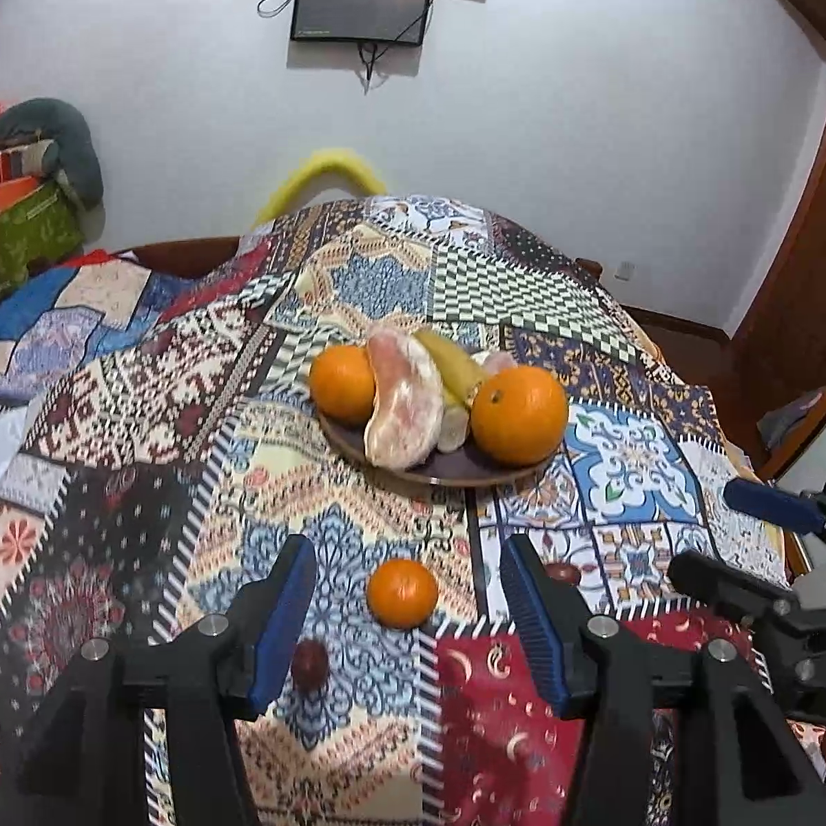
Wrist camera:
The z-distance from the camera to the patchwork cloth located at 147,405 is 29.3 centimeters.
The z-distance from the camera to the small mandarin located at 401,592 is 20.1 centimeters.
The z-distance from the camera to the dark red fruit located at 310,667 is 18.6 centimeters.
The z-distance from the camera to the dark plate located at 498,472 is 27.6 centimeters.
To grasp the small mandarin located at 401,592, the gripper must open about 3.7 centimeters.
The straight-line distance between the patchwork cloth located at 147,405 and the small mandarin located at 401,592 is 24.8 centimeters.
